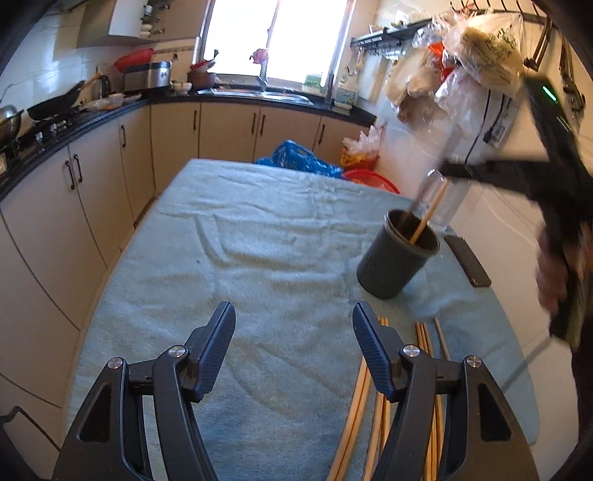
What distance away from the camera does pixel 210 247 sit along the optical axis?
0.970ft

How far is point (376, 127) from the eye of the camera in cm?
119.2

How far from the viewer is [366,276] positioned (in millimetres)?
297

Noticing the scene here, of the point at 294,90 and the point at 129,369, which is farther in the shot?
the point at 294,90

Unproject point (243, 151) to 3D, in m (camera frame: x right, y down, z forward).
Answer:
(-0.324, -0.603, 1.329)

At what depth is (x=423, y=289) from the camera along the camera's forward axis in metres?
0.328

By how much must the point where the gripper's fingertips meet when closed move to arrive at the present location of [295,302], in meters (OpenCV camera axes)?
(0.001, 0.031, 0.133)

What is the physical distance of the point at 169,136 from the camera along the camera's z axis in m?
1.180

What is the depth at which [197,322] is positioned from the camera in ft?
0.696

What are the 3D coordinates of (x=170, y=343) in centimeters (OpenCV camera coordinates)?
(-12.3, 9.5, 18.7)

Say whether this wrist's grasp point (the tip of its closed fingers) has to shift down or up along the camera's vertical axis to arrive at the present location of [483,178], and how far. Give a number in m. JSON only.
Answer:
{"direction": "up", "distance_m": 0.097}

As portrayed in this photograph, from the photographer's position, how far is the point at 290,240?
344mm

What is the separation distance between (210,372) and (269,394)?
5.28 inches

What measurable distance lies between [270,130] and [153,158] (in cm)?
82.3

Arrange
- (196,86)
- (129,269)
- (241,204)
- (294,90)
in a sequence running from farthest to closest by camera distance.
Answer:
(294,90) → (196,86) → (241,204) → (129,269)

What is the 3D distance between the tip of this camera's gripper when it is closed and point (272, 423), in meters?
0.125

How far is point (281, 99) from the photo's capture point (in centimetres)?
120.4

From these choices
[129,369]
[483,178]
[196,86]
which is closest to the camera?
[129,369]

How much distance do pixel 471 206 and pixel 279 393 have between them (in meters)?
0.763

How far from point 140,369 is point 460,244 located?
618 mm

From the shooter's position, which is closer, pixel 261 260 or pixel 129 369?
pixel 129 369

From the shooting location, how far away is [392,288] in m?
0.282

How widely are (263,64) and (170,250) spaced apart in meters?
1.765

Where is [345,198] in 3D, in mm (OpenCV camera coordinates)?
(113, -108, 490)

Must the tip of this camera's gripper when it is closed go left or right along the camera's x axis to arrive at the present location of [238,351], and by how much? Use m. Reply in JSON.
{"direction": "left", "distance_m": 0.055}

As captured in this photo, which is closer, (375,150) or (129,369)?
(129,369)

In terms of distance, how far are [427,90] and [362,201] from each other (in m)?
0.686
